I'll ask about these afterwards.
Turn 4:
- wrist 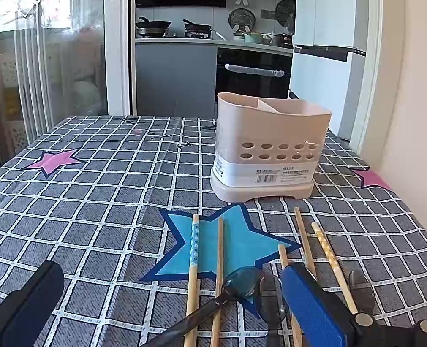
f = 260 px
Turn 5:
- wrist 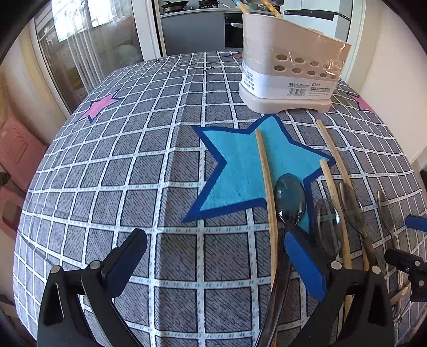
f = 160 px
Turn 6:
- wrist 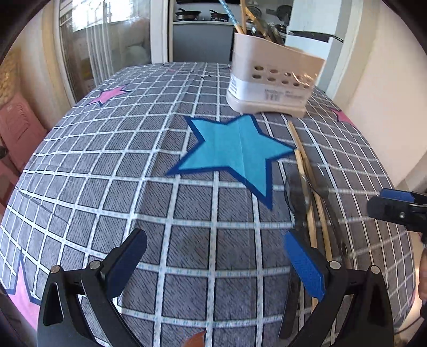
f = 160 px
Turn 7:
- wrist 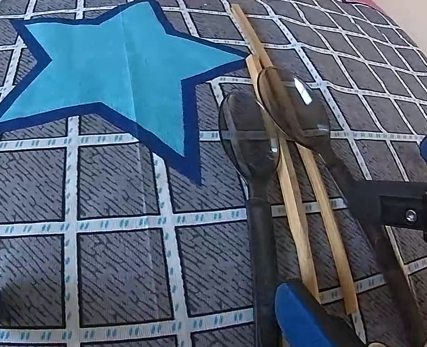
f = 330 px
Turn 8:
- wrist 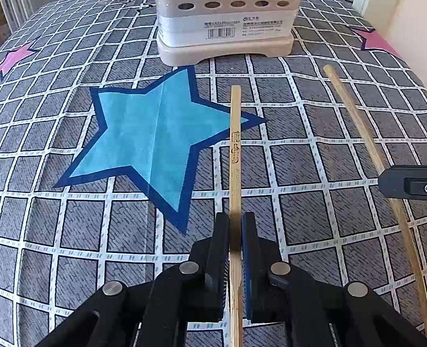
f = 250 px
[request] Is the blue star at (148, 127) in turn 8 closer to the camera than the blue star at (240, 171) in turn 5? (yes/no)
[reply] no
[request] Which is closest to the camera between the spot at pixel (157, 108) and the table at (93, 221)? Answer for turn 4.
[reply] the table at (93, 221)
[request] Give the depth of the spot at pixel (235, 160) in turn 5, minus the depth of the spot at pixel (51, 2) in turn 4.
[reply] -37.8 centimetres
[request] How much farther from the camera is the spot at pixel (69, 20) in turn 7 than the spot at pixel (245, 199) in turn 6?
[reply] 3.9 centimetres
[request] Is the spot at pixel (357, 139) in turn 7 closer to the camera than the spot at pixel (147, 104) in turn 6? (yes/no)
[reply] yes
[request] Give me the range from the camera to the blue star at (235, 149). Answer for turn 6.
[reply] 19.7 centimetres
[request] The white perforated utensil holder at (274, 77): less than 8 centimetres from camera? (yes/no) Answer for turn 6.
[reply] no
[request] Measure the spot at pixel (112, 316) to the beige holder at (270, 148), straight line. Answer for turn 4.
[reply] 25.6 centimetres
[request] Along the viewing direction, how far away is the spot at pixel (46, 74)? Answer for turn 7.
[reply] 16.1 centimetres
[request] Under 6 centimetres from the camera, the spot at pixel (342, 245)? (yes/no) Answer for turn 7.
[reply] no
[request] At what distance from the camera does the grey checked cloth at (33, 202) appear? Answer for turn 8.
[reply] 15.9 centimetres
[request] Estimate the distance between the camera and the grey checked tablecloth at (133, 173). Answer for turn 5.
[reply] 15.4 centimetres
